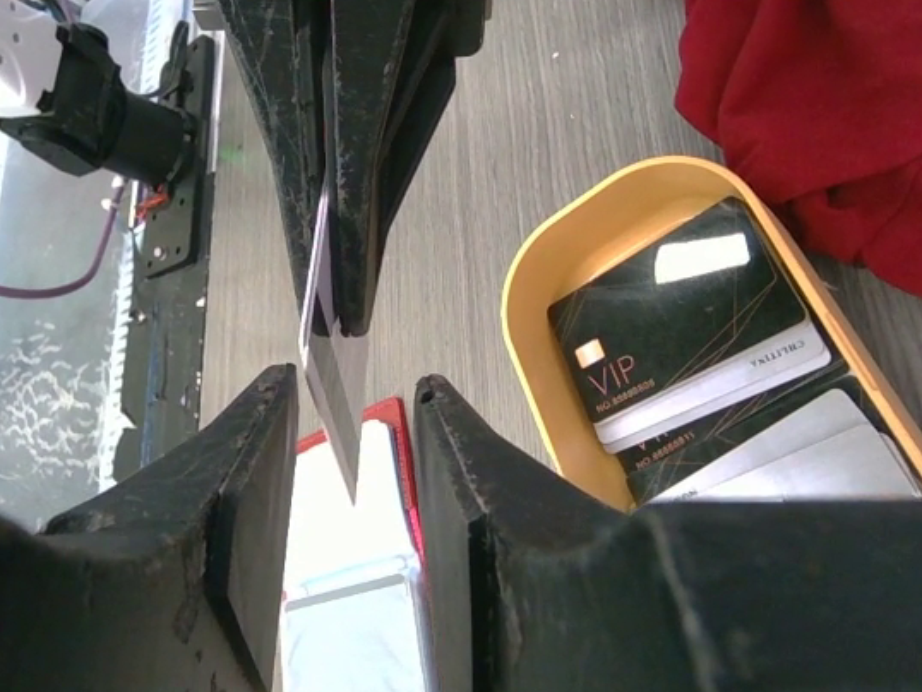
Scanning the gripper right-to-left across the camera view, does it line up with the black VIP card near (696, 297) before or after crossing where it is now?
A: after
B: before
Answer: B
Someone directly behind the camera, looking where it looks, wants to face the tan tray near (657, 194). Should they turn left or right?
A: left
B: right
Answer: B
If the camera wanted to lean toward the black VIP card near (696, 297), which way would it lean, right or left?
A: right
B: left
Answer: A
